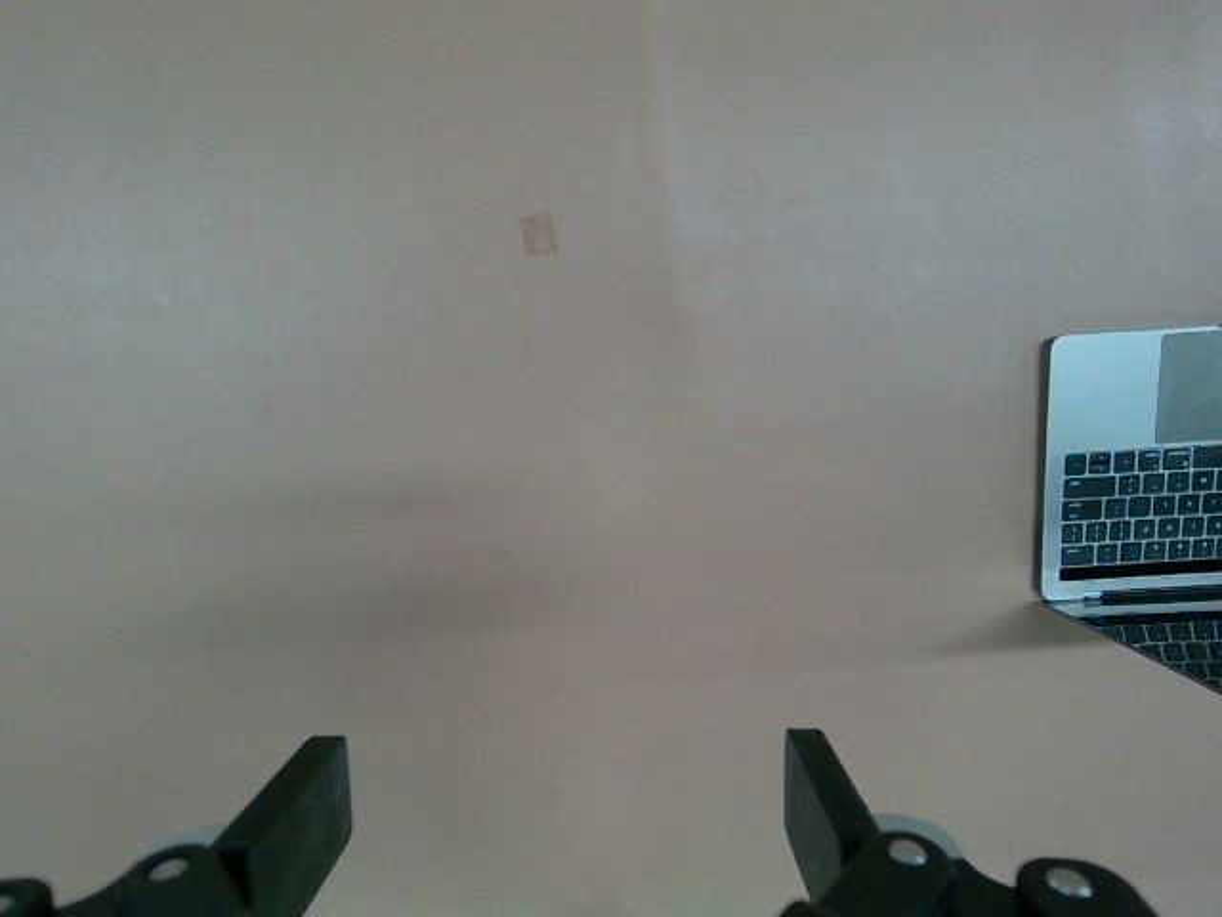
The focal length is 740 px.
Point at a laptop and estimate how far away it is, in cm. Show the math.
Position in the image: (1131, 543)
Edges: (1130, 333), (1130, 648)
Size in the image = 648 - 333 = 315 px
Actual size ≈ 23.3 cm
Depth = focal length × actual size / size in the image = 740 × 23.3 / 315 = 54.7 cm
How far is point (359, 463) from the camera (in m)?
0.583
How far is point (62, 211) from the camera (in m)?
0.553
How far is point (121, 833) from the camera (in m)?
0.643
